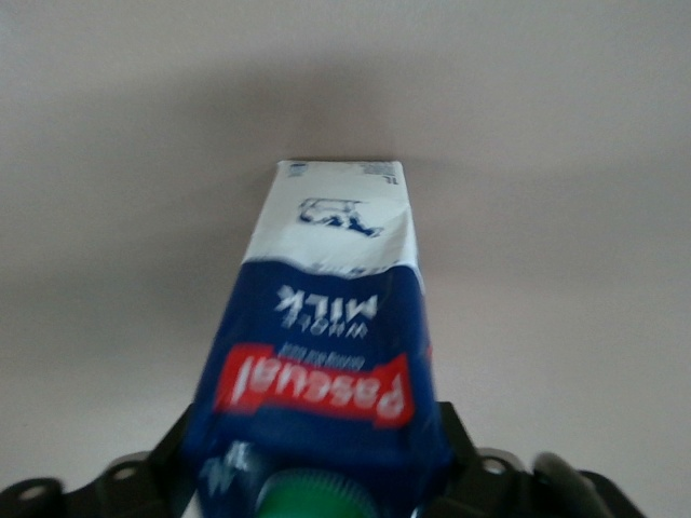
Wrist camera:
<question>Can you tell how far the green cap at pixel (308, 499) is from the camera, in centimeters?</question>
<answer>~9.8 cm</answer>
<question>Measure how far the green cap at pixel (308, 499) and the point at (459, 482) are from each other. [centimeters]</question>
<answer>~3.7 cm</answer>
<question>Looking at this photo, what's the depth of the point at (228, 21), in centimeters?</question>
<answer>~21.7 cm</answer>
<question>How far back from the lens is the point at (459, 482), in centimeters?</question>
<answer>~10.2 cm</answer>
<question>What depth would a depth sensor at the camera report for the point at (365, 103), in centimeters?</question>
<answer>~23.7 cm</answer>
